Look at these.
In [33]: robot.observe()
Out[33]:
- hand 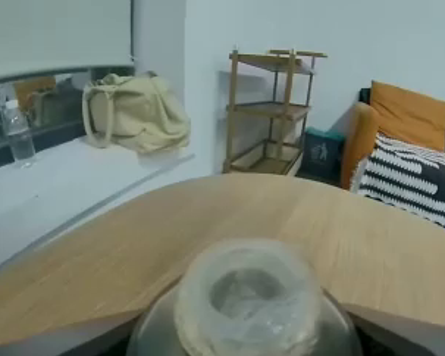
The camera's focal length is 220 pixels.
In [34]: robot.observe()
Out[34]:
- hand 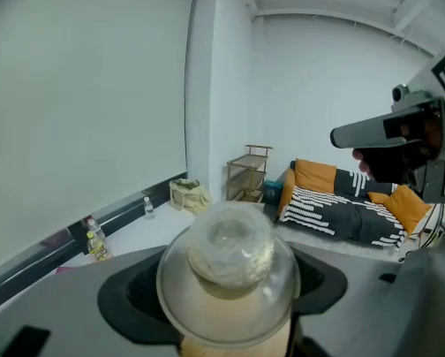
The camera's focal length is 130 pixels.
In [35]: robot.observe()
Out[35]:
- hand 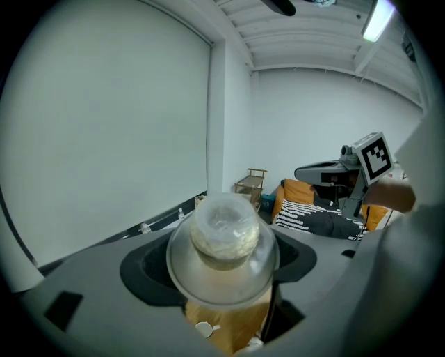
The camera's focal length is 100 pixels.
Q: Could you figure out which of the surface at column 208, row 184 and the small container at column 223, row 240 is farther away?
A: surface at column 208, row 184
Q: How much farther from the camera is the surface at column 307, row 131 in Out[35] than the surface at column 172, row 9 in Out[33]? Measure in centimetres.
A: 77.6
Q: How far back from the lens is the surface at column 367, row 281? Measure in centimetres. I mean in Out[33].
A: 14.8
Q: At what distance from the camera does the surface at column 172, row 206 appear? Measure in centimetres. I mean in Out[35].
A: 88.8
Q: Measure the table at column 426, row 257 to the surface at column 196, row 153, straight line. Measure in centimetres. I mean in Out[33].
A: 83.9
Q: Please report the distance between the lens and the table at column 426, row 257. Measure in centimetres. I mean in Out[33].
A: 16.6
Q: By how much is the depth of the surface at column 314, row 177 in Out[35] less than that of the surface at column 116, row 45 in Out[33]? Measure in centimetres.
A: 51.2
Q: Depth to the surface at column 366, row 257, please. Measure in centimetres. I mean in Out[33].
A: 17.3
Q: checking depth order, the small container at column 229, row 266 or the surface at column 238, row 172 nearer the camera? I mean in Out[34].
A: small container at column 229, row 266
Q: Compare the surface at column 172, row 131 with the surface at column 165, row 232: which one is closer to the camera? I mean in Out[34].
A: surface at column 165, row 232
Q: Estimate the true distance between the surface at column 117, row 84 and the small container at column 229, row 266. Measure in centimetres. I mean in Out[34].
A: 87.6
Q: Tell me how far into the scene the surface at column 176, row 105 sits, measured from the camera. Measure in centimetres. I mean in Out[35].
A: 74.5
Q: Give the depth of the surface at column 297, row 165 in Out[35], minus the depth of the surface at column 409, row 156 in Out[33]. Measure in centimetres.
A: 81.5
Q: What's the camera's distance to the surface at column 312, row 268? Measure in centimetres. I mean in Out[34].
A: 5.5
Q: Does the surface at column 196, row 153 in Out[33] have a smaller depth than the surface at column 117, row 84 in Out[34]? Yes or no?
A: No
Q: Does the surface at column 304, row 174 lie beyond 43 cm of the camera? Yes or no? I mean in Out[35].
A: No
